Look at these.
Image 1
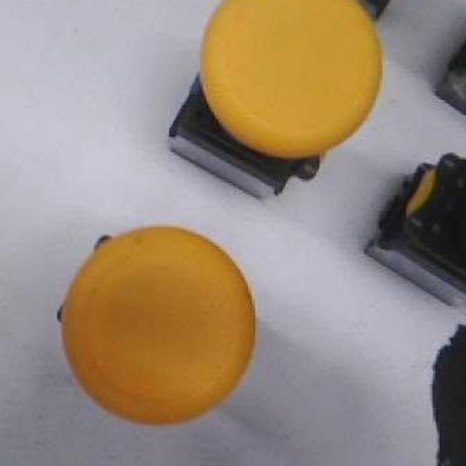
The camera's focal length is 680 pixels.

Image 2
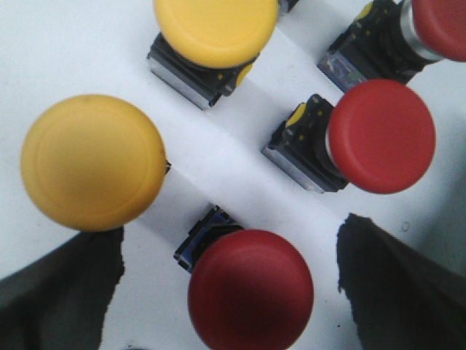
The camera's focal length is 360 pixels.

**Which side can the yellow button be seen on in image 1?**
left

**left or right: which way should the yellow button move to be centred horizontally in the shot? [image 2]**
right

